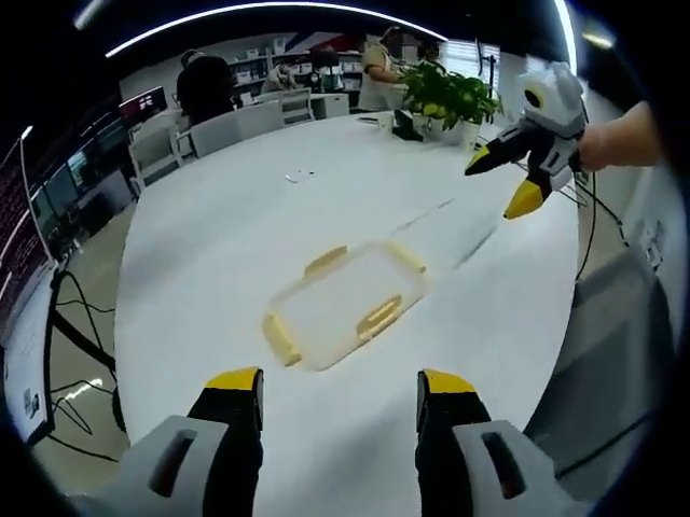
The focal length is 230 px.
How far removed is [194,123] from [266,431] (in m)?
2.538

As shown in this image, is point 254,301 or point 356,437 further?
point 254,301

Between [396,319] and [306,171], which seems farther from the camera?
[306,171]

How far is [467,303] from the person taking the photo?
0.815 ft

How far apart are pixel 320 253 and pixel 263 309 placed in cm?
11.2

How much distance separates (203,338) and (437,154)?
0.737m

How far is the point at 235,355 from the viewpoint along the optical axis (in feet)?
0.716

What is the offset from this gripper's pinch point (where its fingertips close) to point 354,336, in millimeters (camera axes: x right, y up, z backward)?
(17, -23, -108)

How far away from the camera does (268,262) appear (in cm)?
31.2

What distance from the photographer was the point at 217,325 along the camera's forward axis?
24.4 centimetres

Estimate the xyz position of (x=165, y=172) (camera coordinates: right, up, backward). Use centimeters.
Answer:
(-159.9, 86.4, -149.4)

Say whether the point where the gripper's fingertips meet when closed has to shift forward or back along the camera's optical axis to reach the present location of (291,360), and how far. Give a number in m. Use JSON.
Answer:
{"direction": "forward", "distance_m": 0.085}

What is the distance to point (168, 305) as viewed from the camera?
26.5cm

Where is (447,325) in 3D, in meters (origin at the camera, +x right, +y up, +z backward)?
(0.122, -0.066, -0.231)

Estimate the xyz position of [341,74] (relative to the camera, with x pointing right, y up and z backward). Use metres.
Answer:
(0.020, 3.743, -3.257)

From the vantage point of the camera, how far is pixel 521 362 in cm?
18.5

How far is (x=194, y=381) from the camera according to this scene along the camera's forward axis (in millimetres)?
194

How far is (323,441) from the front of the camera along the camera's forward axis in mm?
160

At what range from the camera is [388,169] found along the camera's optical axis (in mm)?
505

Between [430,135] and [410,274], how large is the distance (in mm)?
735

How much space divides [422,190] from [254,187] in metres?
0.369

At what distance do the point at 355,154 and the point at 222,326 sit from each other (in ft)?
1.800

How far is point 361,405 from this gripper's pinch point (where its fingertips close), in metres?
0.099

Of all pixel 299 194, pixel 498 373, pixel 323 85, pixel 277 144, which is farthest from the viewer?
pixel 323 85

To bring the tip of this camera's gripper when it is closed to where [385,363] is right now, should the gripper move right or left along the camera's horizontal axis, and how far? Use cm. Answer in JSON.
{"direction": "right", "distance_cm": 4.7}

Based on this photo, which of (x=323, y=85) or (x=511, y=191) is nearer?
(x=511, y=191)

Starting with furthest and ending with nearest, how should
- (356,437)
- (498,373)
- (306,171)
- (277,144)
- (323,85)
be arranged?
1. (323,85)
2. (277,144)
3. (306,171)
4. (498,373)
5. (356,437)
